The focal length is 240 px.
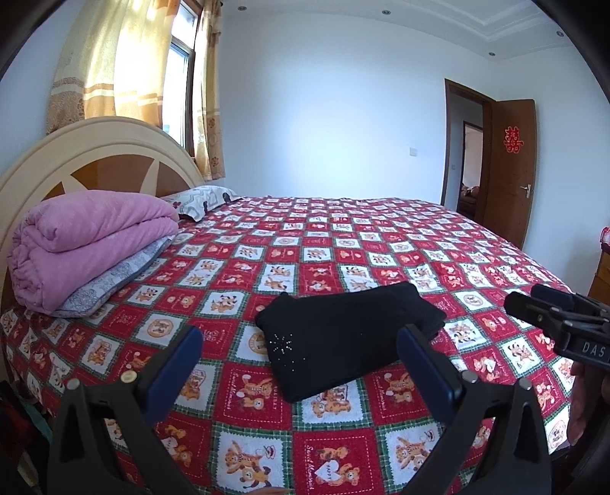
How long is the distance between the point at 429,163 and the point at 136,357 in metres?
2.875

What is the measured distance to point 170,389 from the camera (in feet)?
0.232

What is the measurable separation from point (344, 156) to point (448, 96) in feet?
5.250

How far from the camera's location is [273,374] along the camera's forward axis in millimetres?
291

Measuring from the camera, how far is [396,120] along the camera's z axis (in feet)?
6.624

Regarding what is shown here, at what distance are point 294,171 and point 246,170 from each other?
1.692 feet

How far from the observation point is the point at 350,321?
1.141ft

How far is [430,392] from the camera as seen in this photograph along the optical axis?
0.069 metres

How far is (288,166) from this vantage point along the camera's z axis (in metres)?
2.279

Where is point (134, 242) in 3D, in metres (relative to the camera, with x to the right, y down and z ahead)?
(-0.436, -0.045, 0.509)

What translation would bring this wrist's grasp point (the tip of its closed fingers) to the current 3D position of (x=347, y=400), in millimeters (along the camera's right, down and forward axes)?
(63, 144, 121)

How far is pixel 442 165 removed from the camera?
217.8 cm

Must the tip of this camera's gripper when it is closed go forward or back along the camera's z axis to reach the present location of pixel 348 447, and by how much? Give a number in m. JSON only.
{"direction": "forward", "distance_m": 0.065}

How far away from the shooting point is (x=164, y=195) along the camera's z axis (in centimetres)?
119.3

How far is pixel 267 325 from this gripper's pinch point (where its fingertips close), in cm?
21.7

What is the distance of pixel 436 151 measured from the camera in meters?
2.119

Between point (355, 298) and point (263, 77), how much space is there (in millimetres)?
2491

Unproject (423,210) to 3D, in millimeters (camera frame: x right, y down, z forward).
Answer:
(784, -307, 1288)

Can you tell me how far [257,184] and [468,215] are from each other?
3805 mm

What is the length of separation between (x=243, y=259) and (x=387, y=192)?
221.1cm

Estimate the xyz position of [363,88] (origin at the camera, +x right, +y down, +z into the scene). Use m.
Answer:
(0.685, -1.797, 1.889)

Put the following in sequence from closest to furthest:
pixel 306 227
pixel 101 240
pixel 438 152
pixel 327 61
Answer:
pixel 101 240, pixel 306 227, pixel 327 61, pixel 438 152

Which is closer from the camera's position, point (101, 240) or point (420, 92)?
point (101, 240)

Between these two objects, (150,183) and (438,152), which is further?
(438,152)

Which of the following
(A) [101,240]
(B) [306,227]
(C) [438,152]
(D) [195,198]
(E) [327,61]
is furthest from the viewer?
(C) [438,152]

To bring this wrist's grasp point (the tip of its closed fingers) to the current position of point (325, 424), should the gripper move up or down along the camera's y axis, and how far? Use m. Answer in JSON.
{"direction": "down", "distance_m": 0.161}

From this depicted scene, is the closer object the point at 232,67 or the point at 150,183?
the point at 150,183
